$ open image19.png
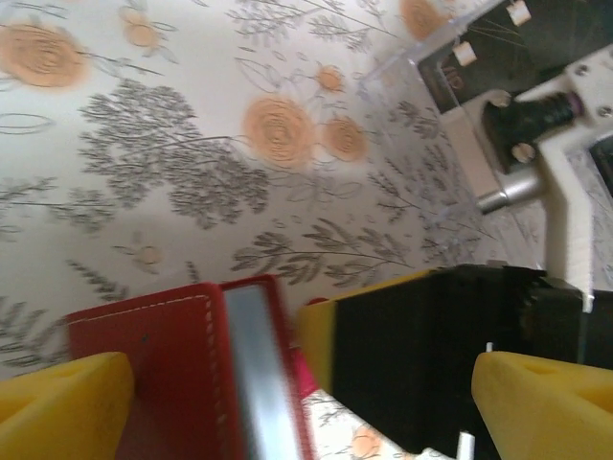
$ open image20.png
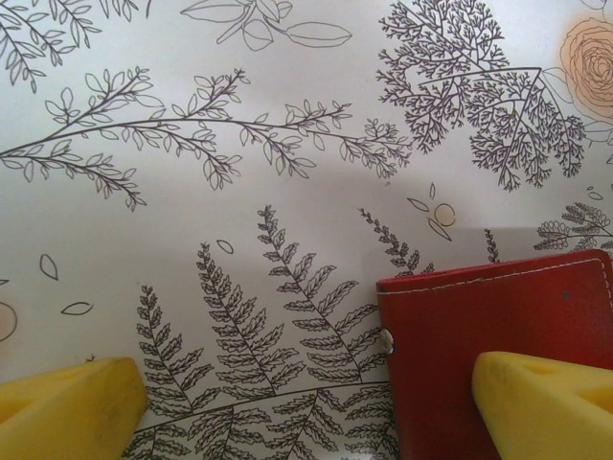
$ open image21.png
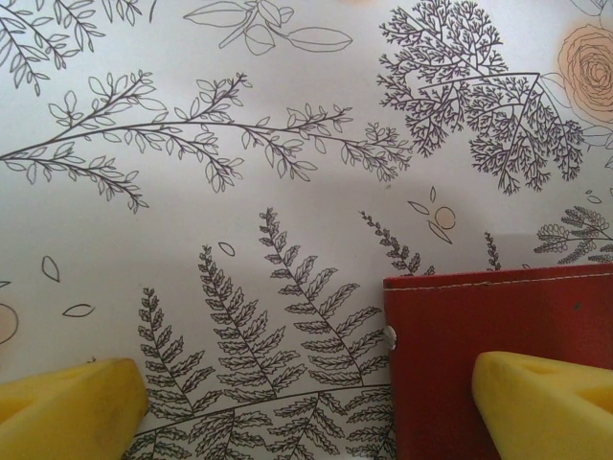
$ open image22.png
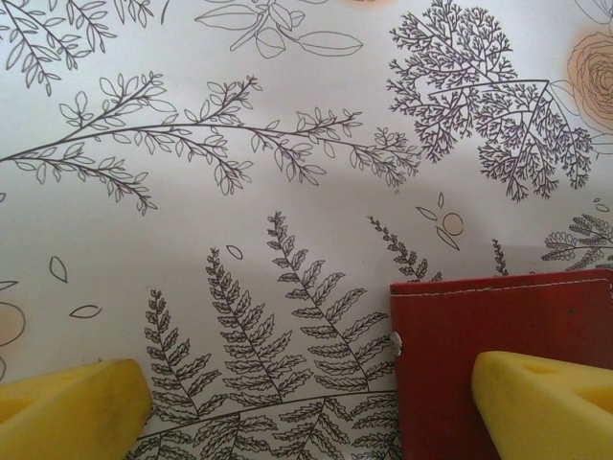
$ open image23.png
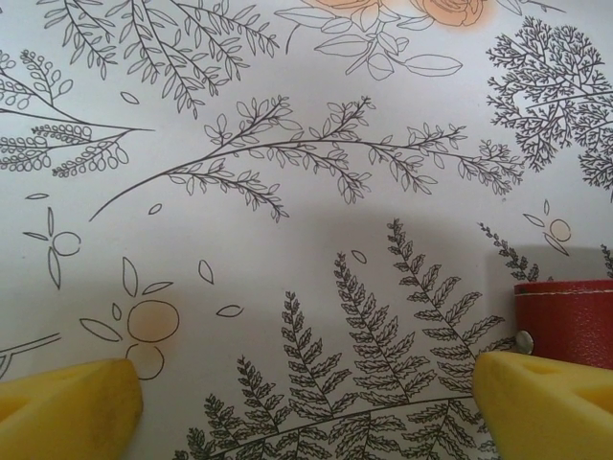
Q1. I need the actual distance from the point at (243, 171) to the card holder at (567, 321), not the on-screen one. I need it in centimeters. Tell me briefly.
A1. Approximately 9.4cm.

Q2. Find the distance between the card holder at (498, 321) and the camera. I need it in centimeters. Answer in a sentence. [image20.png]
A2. I'd say 10.0cm.

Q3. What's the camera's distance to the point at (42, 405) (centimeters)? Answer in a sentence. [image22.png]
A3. Its depth is about 6.0cm.

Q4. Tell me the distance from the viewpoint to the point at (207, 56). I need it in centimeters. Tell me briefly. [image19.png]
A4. Looks like 18.5cm.

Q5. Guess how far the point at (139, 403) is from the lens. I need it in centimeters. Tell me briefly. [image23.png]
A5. 9.2cm.

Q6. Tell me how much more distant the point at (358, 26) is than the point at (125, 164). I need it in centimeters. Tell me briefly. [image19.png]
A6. Looks like 9.1cm.

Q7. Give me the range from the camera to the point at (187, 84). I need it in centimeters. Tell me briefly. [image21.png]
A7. Depth: 10.4cm.

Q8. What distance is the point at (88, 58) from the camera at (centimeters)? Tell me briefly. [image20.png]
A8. 9.8cm.

